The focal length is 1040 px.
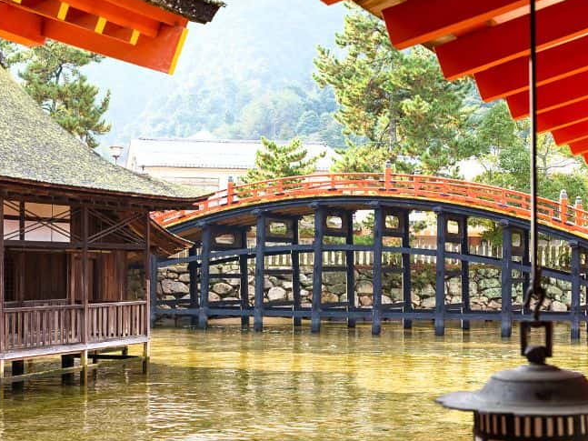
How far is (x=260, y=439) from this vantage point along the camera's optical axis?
12.5 meters

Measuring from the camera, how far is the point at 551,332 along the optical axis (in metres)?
2.77

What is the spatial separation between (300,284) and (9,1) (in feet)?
98.4

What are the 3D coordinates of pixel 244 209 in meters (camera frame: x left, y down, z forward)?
(1.43, -0.32, 30.16)

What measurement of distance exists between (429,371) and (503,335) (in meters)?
8.66

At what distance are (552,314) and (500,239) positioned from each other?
7518 mm

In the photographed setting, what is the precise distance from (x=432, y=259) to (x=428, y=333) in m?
7.33

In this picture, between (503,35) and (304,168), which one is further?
(304,168)

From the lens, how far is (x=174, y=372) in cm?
1958

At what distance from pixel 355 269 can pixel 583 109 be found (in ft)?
93.4

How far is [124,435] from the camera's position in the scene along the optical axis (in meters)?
12.6

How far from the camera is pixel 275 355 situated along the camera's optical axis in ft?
76.5

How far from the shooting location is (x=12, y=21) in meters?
5.89

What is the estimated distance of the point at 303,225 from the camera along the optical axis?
1619 inches

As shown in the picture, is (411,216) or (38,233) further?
(411,216)

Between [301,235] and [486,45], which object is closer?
[486,45]

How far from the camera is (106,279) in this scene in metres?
20.3

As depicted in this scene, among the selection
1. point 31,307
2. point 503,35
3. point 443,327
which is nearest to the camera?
point 503,35

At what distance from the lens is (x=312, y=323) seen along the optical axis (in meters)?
30.1

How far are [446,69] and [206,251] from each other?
2533cm

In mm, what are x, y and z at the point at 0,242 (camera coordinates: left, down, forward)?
(4563, 340, 15838)

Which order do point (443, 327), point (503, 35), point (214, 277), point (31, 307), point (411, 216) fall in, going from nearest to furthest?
1. point (503, 35)
2. point (31, 307)
3. point (443, 327)
4. point (214, 277)
5. point (411, 216)

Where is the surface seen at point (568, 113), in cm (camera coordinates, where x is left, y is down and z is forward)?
(-175, -68, 675)
